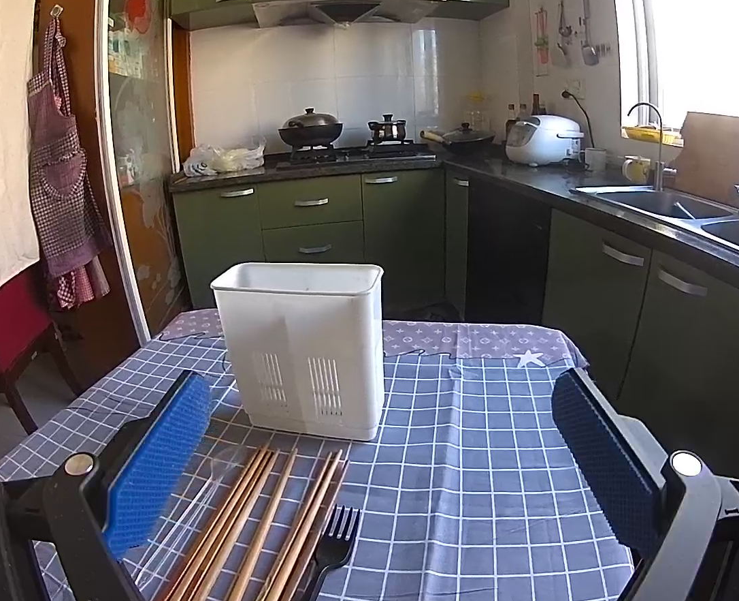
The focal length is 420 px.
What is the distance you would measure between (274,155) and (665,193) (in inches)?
73.83

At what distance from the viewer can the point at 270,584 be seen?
0.780ft

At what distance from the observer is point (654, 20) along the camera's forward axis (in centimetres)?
105.0

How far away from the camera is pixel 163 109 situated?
162.6cm

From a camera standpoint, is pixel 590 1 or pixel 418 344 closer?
pixel 418 344

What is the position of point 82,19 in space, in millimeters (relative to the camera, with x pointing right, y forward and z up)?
(-947, 887, 877)

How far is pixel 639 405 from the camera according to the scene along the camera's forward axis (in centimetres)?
77.6

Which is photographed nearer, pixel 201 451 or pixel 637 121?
pixel 201 451

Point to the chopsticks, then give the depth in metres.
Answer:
(253, 552), 0.264 metres

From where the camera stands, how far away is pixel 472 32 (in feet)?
6.827

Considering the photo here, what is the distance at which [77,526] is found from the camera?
0.051 m

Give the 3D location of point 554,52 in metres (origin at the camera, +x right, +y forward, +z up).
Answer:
(0.877, 1.576, 1.145)

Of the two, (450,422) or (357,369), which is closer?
(357,369)

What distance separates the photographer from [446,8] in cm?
182.2

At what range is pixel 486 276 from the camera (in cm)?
158.6

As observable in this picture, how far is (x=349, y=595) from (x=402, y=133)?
2.055m

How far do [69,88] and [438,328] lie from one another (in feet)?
4.476

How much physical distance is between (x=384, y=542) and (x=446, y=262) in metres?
1.834
